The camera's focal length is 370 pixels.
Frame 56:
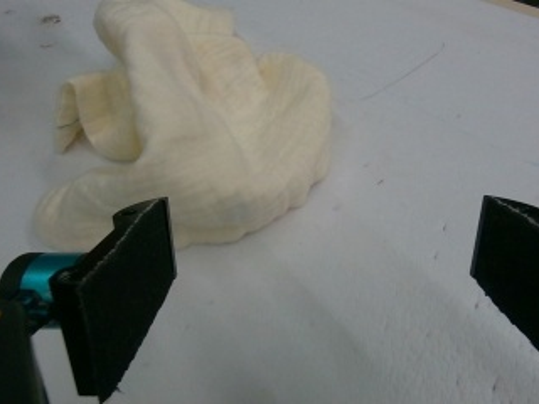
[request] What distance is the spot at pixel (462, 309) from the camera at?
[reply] Approximately 6 in.
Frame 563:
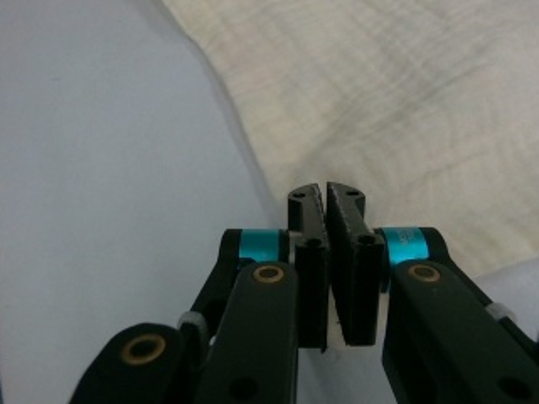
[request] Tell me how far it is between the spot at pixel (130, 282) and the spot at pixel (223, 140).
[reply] Roughly 2 in.
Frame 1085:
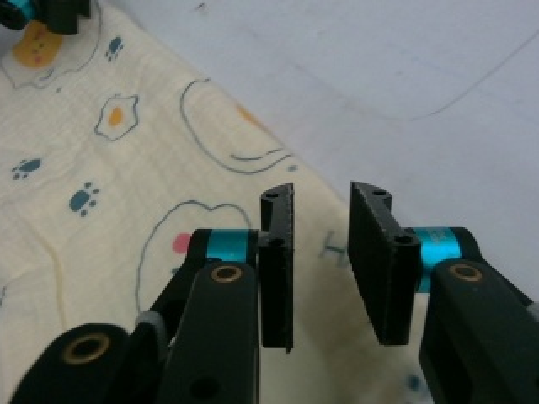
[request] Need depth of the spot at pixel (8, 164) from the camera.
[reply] Approximately 8 in.
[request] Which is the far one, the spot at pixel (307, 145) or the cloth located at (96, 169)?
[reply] The cloth located at (96, 169) is further away.
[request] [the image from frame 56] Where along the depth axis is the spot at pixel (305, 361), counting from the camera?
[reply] 6 in, roughly.
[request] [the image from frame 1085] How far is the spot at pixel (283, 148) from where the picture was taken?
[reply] I'd say 6 in.
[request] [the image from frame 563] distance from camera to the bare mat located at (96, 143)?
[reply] 6 in from the camera.
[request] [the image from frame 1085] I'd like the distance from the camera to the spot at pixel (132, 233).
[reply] I'd estimate 6 in.
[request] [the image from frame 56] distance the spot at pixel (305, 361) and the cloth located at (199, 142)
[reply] 4 in
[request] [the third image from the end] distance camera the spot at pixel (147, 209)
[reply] I'd estimate 4 in.
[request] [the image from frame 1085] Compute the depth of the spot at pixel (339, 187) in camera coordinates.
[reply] I'd estimate 6 in.
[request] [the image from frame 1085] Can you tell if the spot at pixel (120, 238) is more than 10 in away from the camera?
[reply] No
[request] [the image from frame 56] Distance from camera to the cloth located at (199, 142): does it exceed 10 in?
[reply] No
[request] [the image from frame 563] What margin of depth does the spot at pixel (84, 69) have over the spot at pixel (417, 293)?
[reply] Looks like 4 in.
